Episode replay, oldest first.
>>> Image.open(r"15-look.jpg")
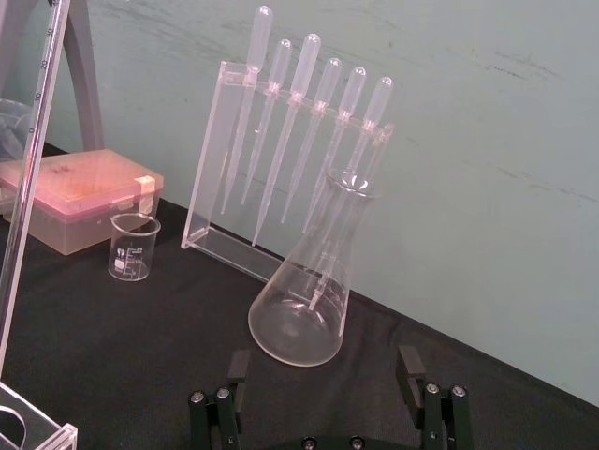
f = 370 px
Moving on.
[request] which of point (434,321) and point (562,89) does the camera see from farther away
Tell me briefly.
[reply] Point (434,321) is deeper.
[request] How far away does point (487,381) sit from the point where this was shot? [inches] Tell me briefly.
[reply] 14.2 in from the camera.
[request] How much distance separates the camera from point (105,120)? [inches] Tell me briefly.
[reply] Roughly 30.7 in from the viewpoint.
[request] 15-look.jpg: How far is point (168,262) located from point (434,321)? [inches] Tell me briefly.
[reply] That's roughly 20.0 in.
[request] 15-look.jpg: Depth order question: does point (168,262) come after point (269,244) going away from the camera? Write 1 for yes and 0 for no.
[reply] 0
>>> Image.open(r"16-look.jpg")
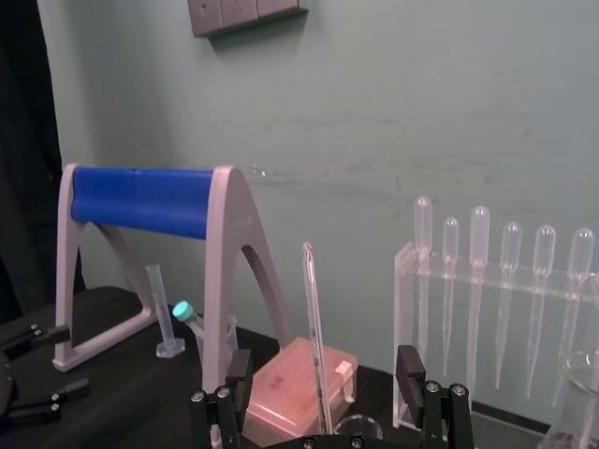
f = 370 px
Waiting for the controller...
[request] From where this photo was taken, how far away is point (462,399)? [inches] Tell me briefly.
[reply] About 5.7 in.
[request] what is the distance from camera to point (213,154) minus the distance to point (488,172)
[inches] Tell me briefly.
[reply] The gap is 12.2 in.
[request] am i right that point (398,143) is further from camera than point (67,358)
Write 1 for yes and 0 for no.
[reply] 1
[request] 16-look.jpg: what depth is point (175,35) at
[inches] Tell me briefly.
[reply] The depth is 32.6 in.
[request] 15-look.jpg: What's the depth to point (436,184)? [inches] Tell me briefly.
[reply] 23.7 in from the camera.
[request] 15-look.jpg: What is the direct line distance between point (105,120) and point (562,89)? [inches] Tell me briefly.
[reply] My estimate is 32.6 in.
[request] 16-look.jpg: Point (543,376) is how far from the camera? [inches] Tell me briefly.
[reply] It's roughly 23.4 in from the lens.
